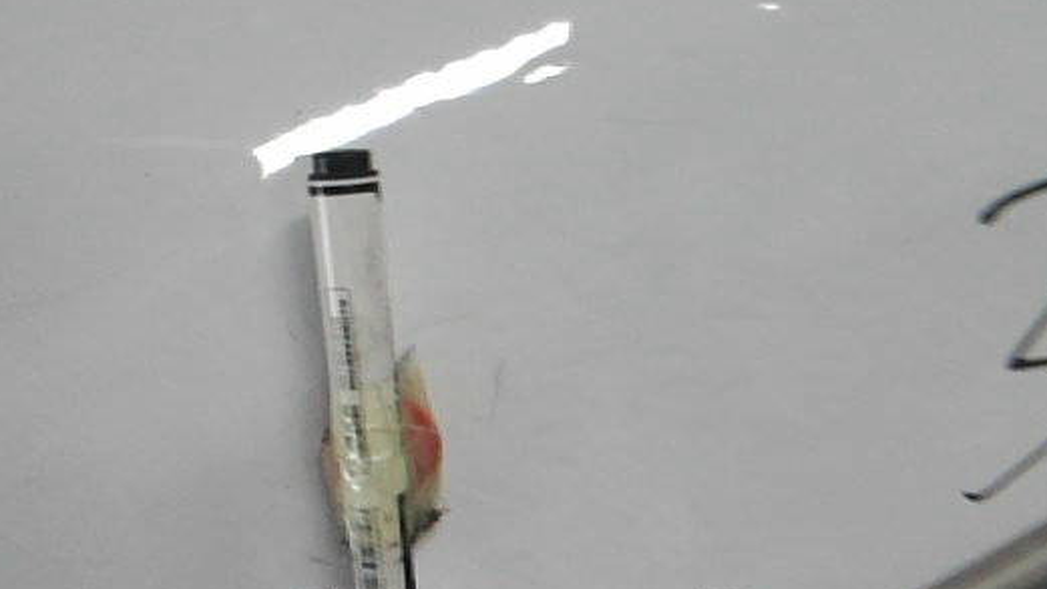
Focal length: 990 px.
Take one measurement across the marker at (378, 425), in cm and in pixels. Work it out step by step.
Real size ≈ 1.6 cm
Opposite edges: (333, 430), (403, 423)
Size in the image = sqrt((403 - 333)^2 + (430 - 423)^2) = 70 px
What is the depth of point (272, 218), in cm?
23.1
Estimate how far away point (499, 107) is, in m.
0.241
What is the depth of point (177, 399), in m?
0.233
